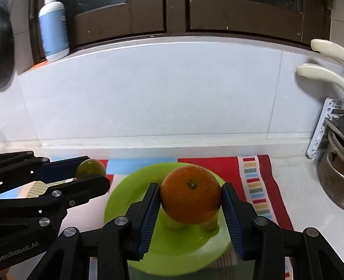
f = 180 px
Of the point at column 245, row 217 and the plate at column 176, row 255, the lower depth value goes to the point at column 245, row 217.
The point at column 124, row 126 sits thirty-seven centimetres from the camera.
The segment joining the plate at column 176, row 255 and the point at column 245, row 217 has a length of nineteen centimetres.
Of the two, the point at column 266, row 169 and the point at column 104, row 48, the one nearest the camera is the point at column 104, row 48.
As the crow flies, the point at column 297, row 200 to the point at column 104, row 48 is forty-seven centimetres.
